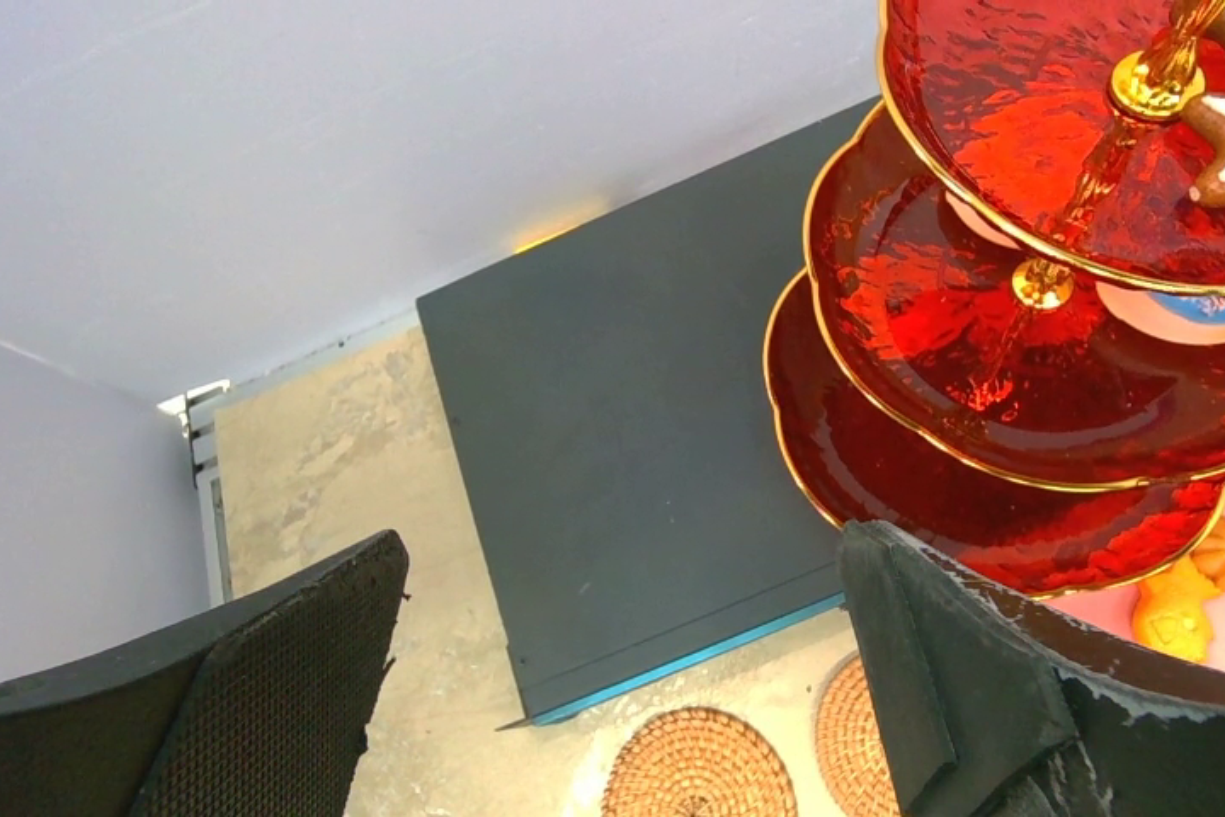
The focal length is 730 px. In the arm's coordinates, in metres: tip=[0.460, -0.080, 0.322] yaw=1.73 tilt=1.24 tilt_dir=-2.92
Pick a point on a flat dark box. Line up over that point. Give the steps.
Flat dark box: pixel (638, 462)
Where the gripper would land: (757, 658)
Error right in the image ≈ -0.061 m
Error up in the image ≈ 0.108 m
Image right, in the arm's axes = (cos(yaw), sin(yaw)) = (cos(1.73), sin(1.73)) = (-0.159, 0.987)
Image up, in the arm's axes = (-sin(yaw), cos(yaw)) = (-0.987, -0.159)
Move = error right × image right + error up × image up = -0.061 × (-0.159, 0.987) + 0.108 × (-0.987, -0.159) = (-0.097, -0.077) m
Target = tip + move = (0.460, -0.080) + (-0.097, -0.077) = (0.363, -0.157) m
Distance to move = √((-0.097)² + (-0.077)²) = 0.124 m
Lined up to begin with (within 0.02 m)? 0.124 ≥ 0.02, so no
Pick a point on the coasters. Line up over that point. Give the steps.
Coasters: pixel (698, 768)
Where the gripper would land: (757, 658)
Error right in the image ≈ -0.036 m
Error up in the image ≈ -0.057 m
Image right, in the arm's axes = (cos(yaw), sin(yaw)) = (cos(1.73), sin(1.73)) = (-0.159, 0.987)
Image up, in the arm's axes = (-sin(yaw), cos(yaw)) = (-0.987, -0.159)
Move = error right × image right + error up × image up = -0.036 × (-0.159, 0.987) + (-0.057) × (-0.987, -0.159) = (0.062, -0.026) m
Target = tip + move = (0.460, -0.080) + (0.062, -0.026) = (0.522, -0.106) m
Distance to move = √(0.062² + (-0.026)²) = 0.067 m
Lined up to begin with (within 0.02 m)? 0.067 ≥ 0.02, so no
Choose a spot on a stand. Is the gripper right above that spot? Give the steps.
Stand: pixel (996, 341)
Where the gripper would land: (757, 658)
Error right in the image ≈ 0.113 m
Error up in the image ≈ 0.105 m
Image right, in the arm's axes = (cos(yaw), sin(yaw)) = (cos(1.73), sin(1.73)) = (-0.159, 0.987)
Image up, in the arm's axes = (-sin(yaw), cos(yaw)) = (-0.987, -0.159)
Move = error right × image right + error up × image up = 0.113 × (-0.159, 0.987) + 0.105 × (-0.987, -0.159) = (-0.122, 0.095) m
Target = tip + move = (0.460, -0.080) + (-0.122, 0.095) = (0.338, 0.015) m
Distance to move = √((-0.122)² + 0.095²) = 0.155 m
Lined up (within 0.02 m)? 0.155 ≥ 0.02, so no
